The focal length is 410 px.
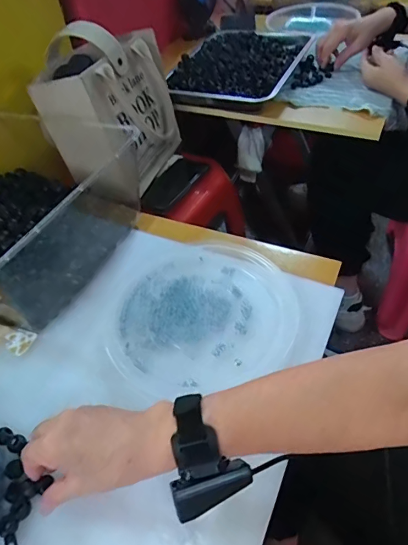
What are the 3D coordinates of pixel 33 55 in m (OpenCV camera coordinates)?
(-0.362, -0.461, 0.874)

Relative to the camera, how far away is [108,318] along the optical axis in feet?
1.79

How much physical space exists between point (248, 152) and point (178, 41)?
0.39m

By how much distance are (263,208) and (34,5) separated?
28.82 inches

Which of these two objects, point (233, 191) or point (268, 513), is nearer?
point (268, 513)

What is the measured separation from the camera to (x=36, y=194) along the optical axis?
0.70 m

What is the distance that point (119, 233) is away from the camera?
0.66 m

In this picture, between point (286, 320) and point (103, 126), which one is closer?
point (286, 320)

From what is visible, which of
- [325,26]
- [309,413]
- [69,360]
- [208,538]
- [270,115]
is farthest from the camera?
[325,26]

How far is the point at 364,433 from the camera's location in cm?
32.5

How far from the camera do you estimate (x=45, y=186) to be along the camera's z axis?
2.329 feet

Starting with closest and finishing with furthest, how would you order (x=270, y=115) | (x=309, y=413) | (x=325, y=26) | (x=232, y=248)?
1. (x=309, y=413)
2. (x=232, y=248)
3. (x=270, y=115)
4. (x=325, y=26)

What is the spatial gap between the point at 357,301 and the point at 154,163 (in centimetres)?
59.8

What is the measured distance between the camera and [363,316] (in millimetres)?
1033

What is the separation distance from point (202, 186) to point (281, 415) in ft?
2.02

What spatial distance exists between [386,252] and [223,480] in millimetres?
1036

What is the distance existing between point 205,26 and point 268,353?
0.94 metres

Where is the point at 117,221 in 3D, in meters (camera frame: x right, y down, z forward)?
(-0.145, -0.087, 0.691)

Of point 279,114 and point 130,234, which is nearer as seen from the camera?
point 130,234

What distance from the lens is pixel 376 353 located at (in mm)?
339

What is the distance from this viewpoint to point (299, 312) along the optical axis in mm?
527

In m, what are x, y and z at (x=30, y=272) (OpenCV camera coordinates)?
(-0.237, 0.000, 0.561)

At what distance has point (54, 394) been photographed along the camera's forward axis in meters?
0.48
